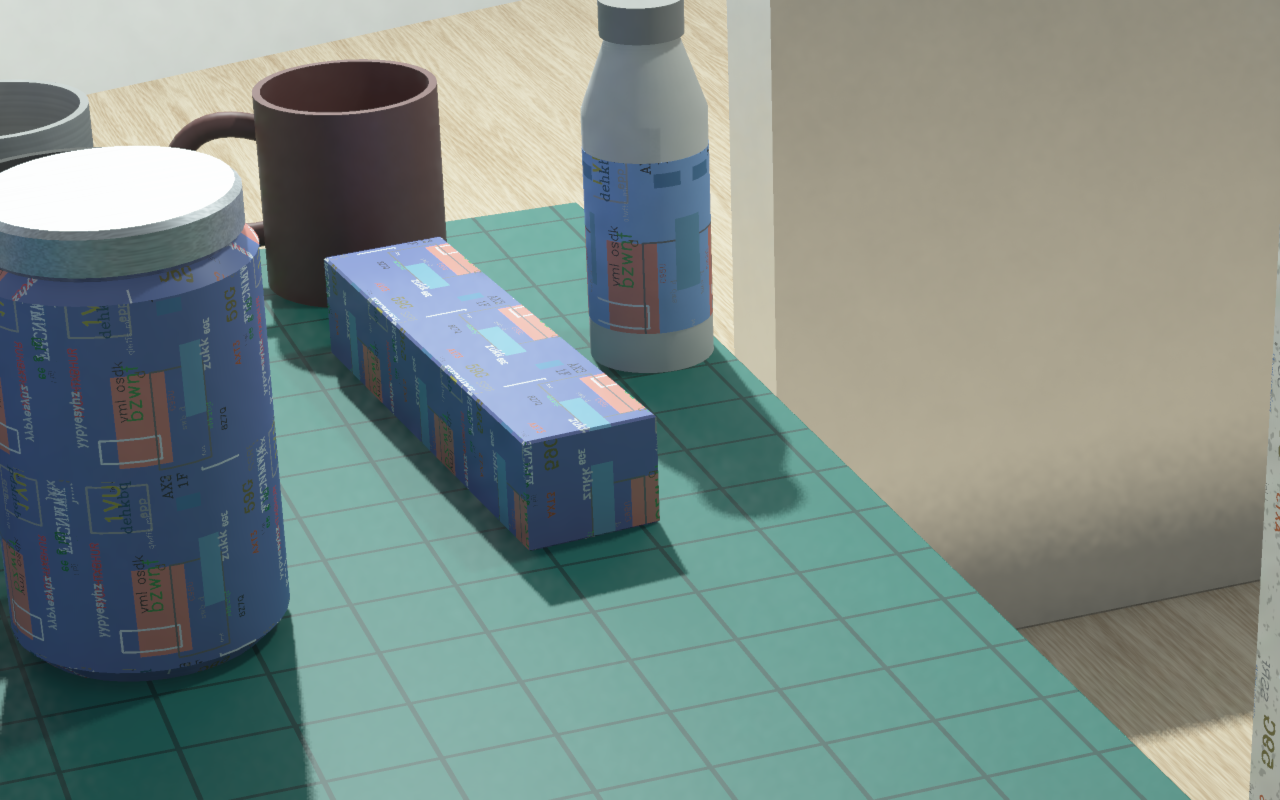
<question>Need the closer of pixel (579, 200) and the mug @ (337, 164) to the camera. Reply in plain English.</question>
<answer>The mug @ (337, 164), by the look of it.</answer>
<question>Work out how far the jar @ (136, 415) is from the camera's viewpoint. Reply in plain English.</question>
<answer>Roughly 33.2 inches from the viewpoint.</answer>
<question>Estimate how far the box @ (494, 393) lies from the mug @ (337, 164) in the physical scene. Reply in plain English.</question>
<answer>It comes to 7.4 inches.</answer>
<question>At what distance from the camera does pixel (145, 498) appear? Reply in plain English.</question>
<answer>33.6 inches or so.</answer>
<question>Estimate the distance between the camera and the box @ (494, 393). Reply in plain English.</question>
<answer>38.3 inches, roughly.</answer>
<question>How far does the bottle @ (646, 193) lie from the point of view of this shot? Reply in plain English.</question>
<answer>Maybe 41.5 inches.</answer>
